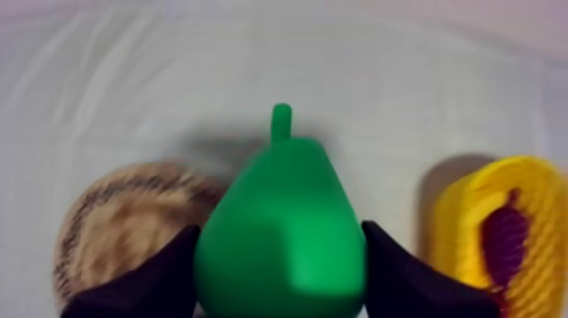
- For this image, determine the depth of the yellow basket.
- It's about 33.2 cm away.
- Quick sanity check: the spot at pixel x=521, y=299 more than 20 cm out from the camera? Answer yes or no.
- yes
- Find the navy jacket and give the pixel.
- I can't see the navy jacket here.
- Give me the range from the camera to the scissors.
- No scissors in view, so I can't say.
- What's the distance to the spot at pixel x=170, y=81 from the camera position?
- 38.0 cm from the camera.
